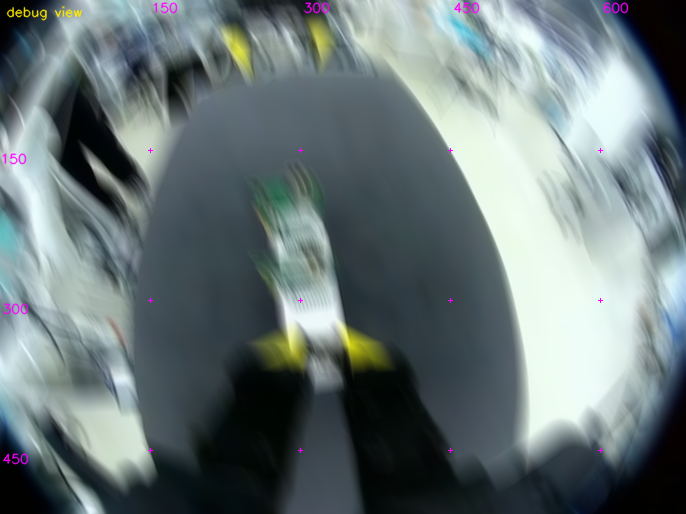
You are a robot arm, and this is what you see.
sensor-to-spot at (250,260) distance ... 13.0 inches
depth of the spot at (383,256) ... 13.7 inches
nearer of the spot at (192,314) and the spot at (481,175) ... the spot at (192,314)
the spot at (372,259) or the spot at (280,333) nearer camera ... the spot at (280,333)
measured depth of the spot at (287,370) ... 3.4 inches
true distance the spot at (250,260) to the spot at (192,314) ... 5.0 inches
